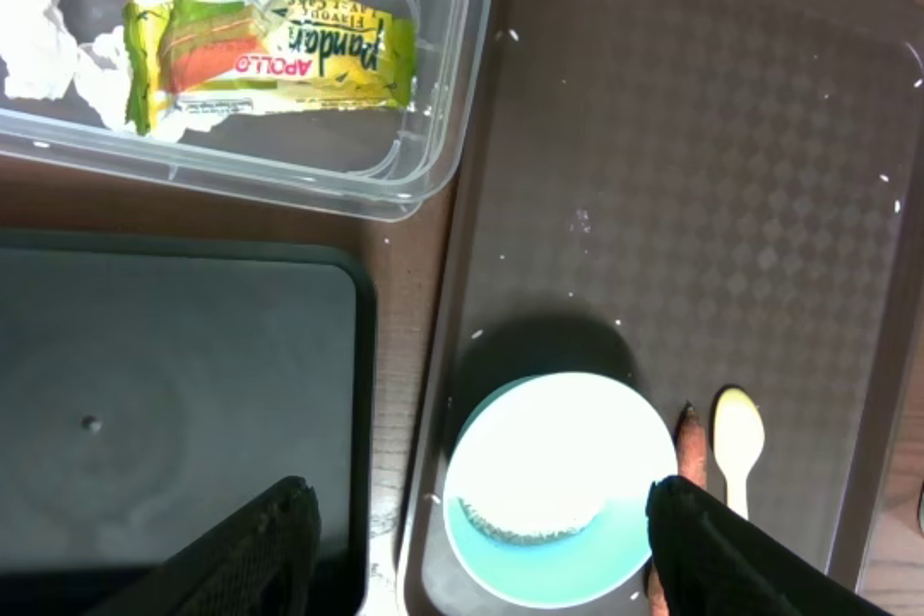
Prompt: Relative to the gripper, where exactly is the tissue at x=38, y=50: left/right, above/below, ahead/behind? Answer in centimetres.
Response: left: 18.5; up: 6.8; forward: 18.4

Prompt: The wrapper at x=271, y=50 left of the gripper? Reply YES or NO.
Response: YES

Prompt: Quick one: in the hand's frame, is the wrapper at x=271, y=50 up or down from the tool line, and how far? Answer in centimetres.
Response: up: 6.7

